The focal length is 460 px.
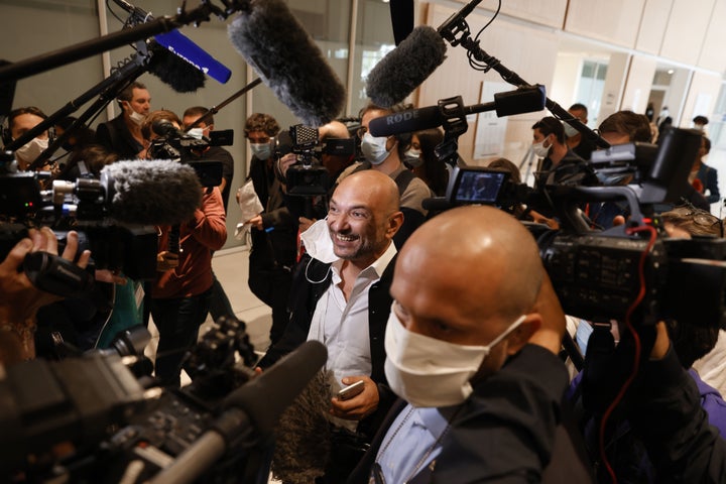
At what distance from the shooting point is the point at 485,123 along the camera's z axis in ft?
19.9

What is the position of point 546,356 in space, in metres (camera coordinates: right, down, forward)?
(0.29, 0.18, 0.73)

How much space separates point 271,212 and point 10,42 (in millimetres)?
2413

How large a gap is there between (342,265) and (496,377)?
0.95m

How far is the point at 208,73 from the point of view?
1.17 meters

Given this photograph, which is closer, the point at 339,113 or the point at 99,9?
the point at 339,113

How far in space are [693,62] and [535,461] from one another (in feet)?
44.1

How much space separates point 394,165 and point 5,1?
2936 millimetres

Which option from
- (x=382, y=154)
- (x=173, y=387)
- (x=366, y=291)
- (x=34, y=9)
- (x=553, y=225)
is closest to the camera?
(x=173, y=387)

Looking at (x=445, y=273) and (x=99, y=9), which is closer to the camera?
(x=445, y=273)

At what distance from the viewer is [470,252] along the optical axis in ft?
2.28

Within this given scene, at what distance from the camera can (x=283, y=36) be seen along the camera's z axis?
31.8 inches

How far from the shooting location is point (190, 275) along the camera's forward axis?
2.14 m

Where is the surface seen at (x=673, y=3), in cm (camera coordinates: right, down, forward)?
(618, -475, 909)

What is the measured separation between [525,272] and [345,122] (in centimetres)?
211

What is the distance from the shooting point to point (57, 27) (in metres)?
3.35

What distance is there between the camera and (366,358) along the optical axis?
142 cm

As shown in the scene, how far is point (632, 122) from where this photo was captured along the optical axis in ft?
8.79

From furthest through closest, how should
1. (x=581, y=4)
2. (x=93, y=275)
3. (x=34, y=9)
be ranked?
(x=581, y=4) > (x=34, y=9) > (x=93, y=275)

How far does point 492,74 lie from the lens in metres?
6.00

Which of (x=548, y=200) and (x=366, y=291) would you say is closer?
(x=548, y=200)

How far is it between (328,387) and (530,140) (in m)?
6.90

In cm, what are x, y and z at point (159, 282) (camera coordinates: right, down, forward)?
(-91, 18, 204)
